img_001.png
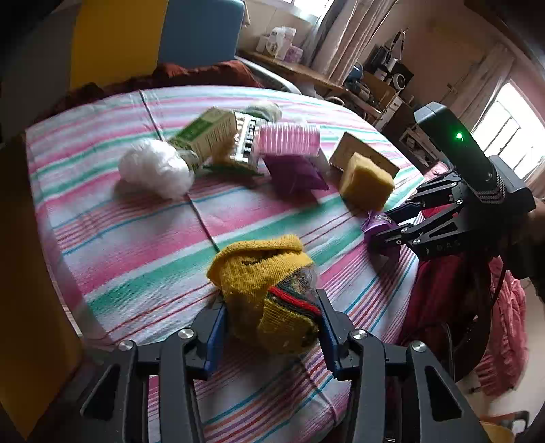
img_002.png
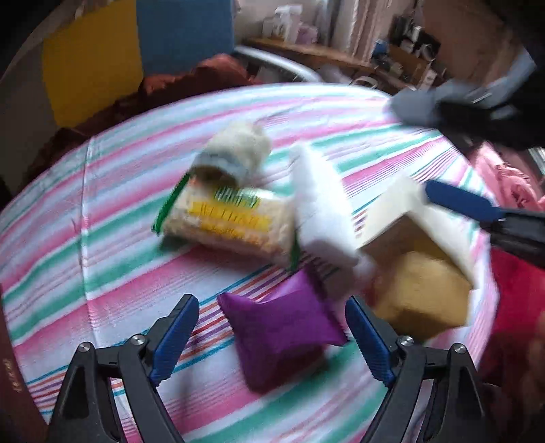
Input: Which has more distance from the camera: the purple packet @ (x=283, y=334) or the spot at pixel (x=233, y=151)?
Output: Of the pair the spot at pixel (x=233, y=151) and the purple packet @ (x=283, y=334), the one farther out is the spot at pixel (x=233, y=151).
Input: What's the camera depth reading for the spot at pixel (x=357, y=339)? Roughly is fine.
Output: Seen from the camera, the spot at pixel (x=357, y=339) lies at a depth of 9 cm.
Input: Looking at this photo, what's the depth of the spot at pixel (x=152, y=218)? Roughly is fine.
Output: Looking through the camera, the spot at pixel (x=152, y=218) is about 15 cm away.
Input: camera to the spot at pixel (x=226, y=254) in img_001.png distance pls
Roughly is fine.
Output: Looking through the camera, the spot at pixel (x=226, y=254) in img_001.png is about 11 cm away.
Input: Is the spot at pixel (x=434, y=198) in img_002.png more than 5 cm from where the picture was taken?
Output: Yes
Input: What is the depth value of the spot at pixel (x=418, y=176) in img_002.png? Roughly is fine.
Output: The camera sees the spot at pixel (x=418, y=176) in img_002.png at a depth of 24 cm.
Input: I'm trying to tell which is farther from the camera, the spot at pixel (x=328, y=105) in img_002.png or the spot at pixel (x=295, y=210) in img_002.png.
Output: Of the spot at pixel (x=328, y=105) in img_002.png and the spot at pixel (x=295, y=210) in img_002.png, the one with the larger depth is the spot at pixel (x=328, y=105) in img_002.png.
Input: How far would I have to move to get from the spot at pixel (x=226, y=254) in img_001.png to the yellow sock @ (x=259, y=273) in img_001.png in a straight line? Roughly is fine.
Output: The Euclidean distance from the spot at pixel (x=226, y=254) in img_001.png to the yellow sock @ (x=259, y=273) in img_001.png measures 2 cm.
